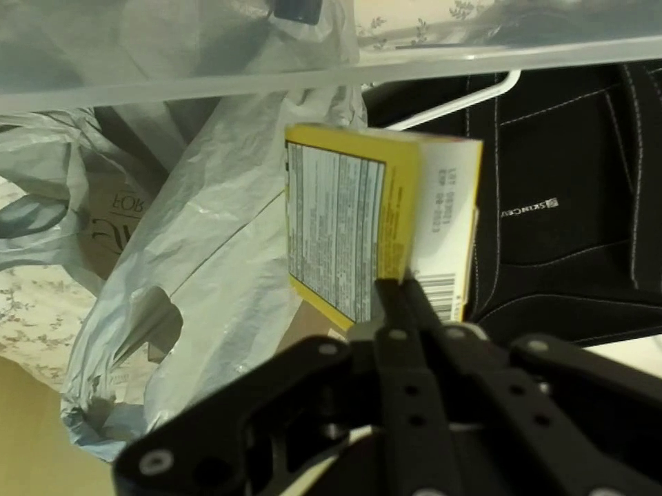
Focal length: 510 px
### Does pixel [193, 129] lie beyond 30 cm of the camera?
yes

### Please verify whether the lens is less than 20 cm from the black fabric bag @ [568, 227].
no

### Determine whether the crinkled grey plastic bag @ [230, 227] or the thin yellow-and-white cardboard box @ [337, 227] is closer to the camera.
the thin yellow-and-white cardboard box

### what's the real distance the thin yellow-and-white cardboard box @ [337, 227] to the black fabric bag @ [568, 227]
Answer in cm. No need to be exact.
approx. 40 cm

### Report the depth value at pixel [533, 110]. Answer in cm. No need to be exact.
approx. 46 cm

### which of pixel [520, 165] and pixel [357, 427] does the camera see from farther away
pixel [520, 165]

### What's the camera's distance to pixel [273, 80]? Answer in cm. No need to be exact.
approx. 18 cm

